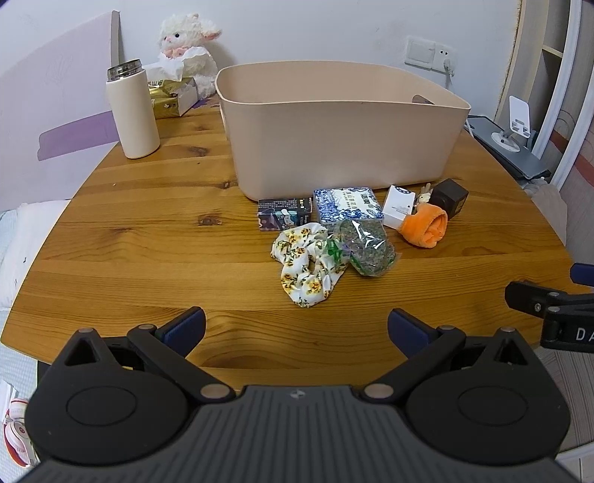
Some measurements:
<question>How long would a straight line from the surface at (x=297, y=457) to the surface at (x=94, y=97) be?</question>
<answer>Estimated: 84.8 cm.</answer>
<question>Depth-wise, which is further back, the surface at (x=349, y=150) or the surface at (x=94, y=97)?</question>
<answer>The surface at (x=94, y=97) is deeper.</answer>
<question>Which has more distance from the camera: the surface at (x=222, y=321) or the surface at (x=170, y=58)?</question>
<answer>It's the surface at (x=170, y=58).</answer>
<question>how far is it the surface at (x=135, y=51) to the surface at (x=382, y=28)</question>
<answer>My estimate is 67.5 cm.</answer>
